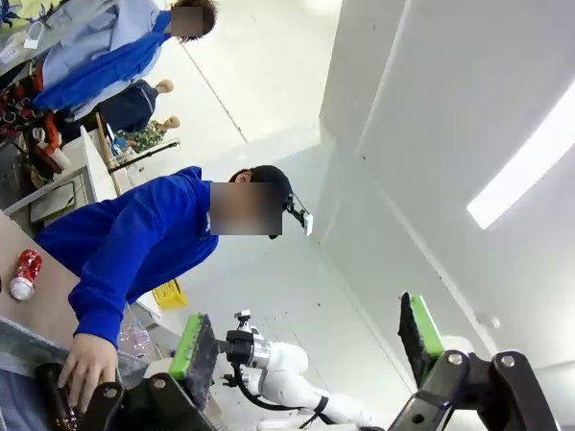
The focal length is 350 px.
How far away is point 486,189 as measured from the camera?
65.75 inches

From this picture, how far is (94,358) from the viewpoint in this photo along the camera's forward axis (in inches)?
17.59

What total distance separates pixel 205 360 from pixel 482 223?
2.02 metres

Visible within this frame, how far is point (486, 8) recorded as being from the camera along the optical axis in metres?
1.18

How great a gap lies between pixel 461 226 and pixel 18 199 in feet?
10.31

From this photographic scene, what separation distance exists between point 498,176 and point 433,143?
488 millimetres

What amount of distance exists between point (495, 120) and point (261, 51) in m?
3.18

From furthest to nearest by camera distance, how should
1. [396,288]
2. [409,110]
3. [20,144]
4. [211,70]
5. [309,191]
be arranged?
[211,70] > [309,191] > [396,288] > [20,144] > [409,110]

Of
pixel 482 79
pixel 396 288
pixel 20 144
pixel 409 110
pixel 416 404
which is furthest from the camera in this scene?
pixel 396 288

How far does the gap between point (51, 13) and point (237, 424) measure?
3.69m

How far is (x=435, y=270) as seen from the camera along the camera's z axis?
2344mm

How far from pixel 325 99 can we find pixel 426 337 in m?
2.82

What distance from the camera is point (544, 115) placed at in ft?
3.88

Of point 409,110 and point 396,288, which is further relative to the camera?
point 396,288

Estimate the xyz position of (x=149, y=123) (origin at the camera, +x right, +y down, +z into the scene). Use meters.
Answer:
(-1.505, -1.007, 3.505)

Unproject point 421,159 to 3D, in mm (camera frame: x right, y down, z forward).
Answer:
(854, -356, 2088)

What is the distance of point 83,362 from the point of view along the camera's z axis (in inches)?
17.12

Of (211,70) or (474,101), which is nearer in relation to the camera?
(474,101)

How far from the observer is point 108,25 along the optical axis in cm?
112.1

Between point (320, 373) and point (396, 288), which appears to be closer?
point (396, 288)

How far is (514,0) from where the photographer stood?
102.9cm

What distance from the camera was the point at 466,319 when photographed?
7.405 feet

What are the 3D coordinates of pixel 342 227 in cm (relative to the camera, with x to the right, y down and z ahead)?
(55.5, 12.6, 350.2)
